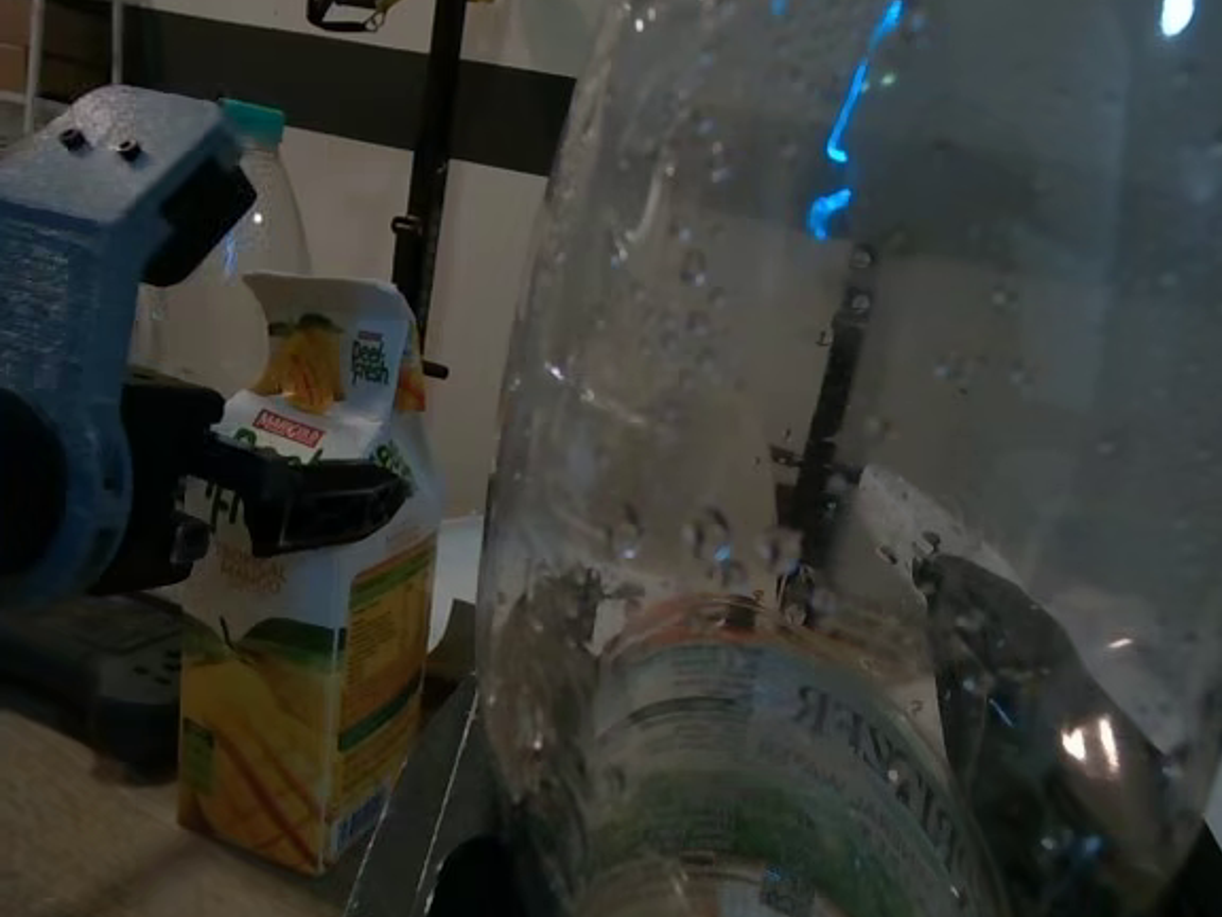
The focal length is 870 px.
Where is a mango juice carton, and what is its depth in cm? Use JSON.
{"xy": [304, 646], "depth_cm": 30.8}
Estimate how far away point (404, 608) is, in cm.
34.1
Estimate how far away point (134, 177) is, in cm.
21.4
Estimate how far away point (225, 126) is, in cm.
23.0
